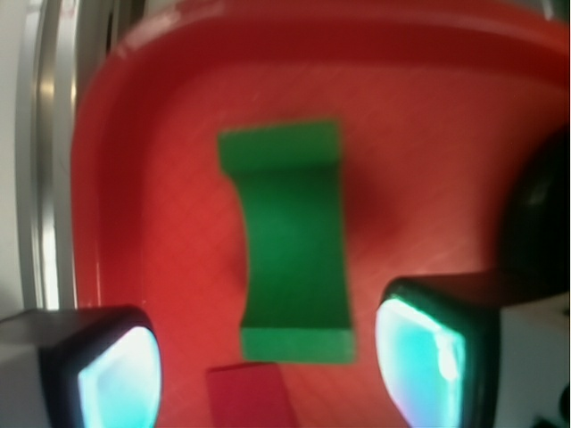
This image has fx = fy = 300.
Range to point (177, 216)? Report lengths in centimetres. Depth: 11.7 centimetres.
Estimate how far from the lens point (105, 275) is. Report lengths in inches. About 4.5 inches from the camera.
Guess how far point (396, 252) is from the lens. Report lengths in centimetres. The camera is 10.8 centimetres from point (396, 252).
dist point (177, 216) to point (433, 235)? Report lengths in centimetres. Close to 9.7 centimetres.
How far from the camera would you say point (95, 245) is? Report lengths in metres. Somewhere near 0.110 metres.
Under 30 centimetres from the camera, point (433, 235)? yes
